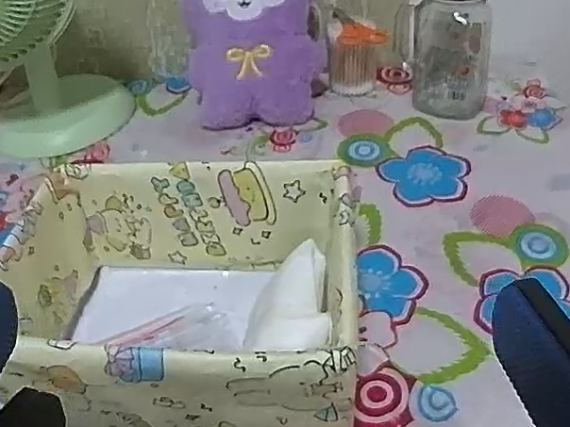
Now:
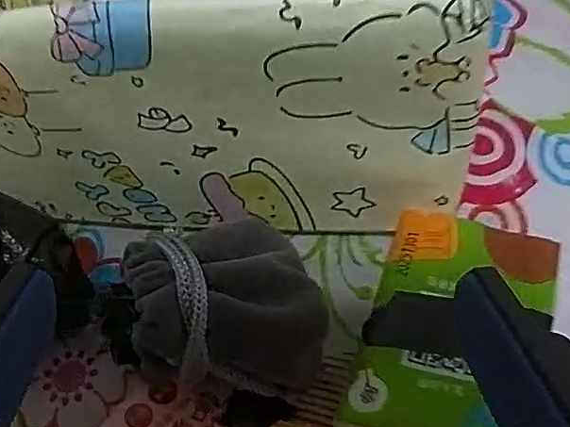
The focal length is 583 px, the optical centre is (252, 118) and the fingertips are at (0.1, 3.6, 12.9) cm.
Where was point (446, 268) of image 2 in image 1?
out of view
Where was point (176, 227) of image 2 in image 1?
out of view
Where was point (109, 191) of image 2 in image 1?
out of view
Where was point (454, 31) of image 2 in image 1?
[330, 372]
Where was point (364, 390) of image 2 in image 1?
out of view
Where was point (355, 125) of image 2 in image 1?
[280, 409]
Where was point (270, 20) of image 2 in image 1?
[228, 368]
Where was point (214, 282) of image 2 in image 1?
out of view
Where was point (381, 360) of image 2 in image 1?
out of view
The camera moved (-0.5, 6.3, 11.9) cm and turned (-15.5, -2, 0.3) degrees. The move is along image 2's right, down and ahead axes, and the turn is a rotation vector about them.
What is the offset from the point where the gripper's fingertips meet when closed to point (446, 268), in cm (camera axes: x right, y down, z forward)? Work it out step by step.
In image 1: out of view, so can't triangulate
Depth ≈ 15.6 cm
Right of the camera ≈ 5.5 cm
Down from the camera ≈ 4.3 cm
Offset = (right, down, depth) - fingertips = (5.5, 4.3, 15.6) - (0.1, 3.6, 12.9) = (5.4, 0.7, 2.7) cm
Between the fingers? no
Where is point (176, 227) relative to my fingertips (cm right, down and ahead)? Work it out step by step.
In image 1: out of view, so can't triangulate
Depth ≈ 20.2 cm
Right of the camera = (x - centre x) · depth / focal length = (176 - 252) · 20.2 / 583 = -2.6 cm
Down from the camera = (y - centre y) · depth / focal length = (227 - 118) · 20.2 / 583 = 3.8 cm
Offset = (right, down, depth) - fingertips = (-2.6, 3.8, 20.2) - (0.1, 3.6, 12.9) = (-2.7, 0.2, 7.3) cm
Between the fingers? no
